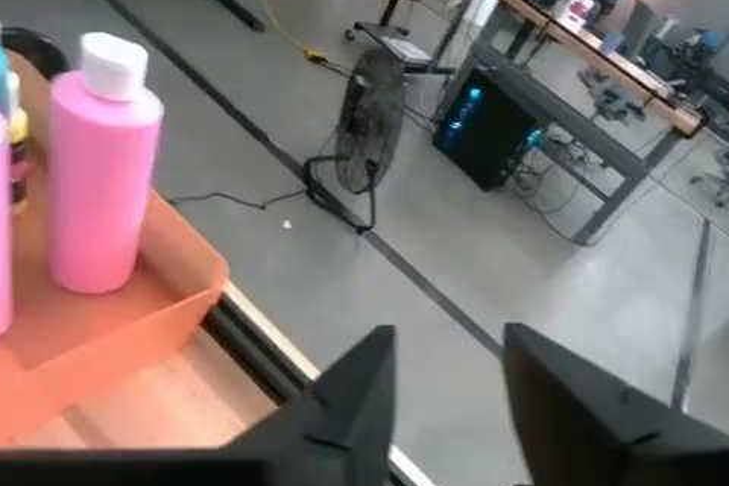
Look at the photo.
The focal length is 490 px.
Prompt: If the end effector wanted to touch the paint bottles, how should it shift along each of its own axes? Reply in plain English.
Response: Move the gripper 17.1 cm left, 1.1 cm up and 15.8 cm forward.

